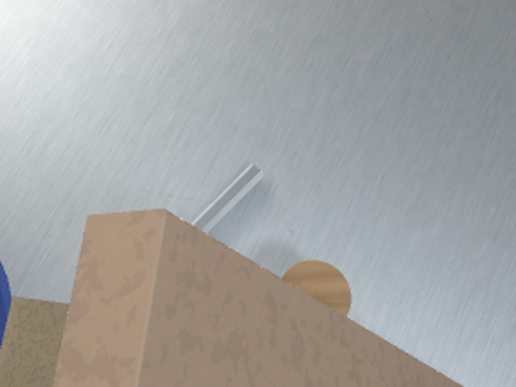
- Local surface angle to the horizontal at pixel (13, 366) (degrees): 0 degrees
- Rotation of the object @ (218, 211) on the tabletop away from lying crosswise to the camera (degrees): 48 degrees
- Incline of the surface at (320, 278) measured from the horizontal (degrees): 0 degrees
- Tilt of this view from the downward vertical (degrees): 21 degrees
